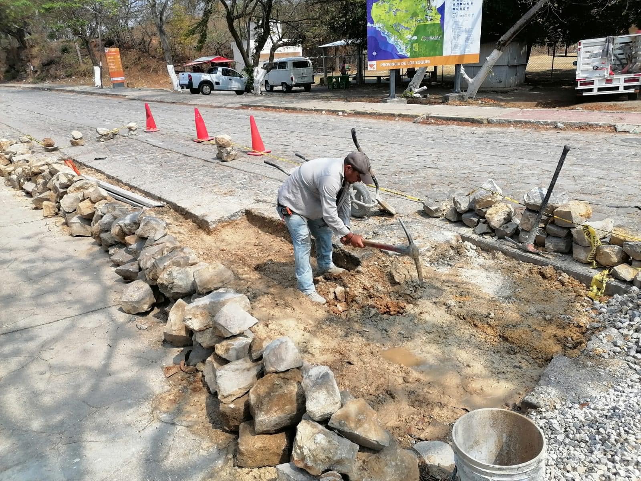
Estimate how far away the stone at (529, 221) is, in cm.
459.0
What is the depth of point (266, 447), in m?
2.689
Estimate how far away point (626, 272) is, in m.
3.828
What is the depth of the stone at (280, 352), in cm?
291.8
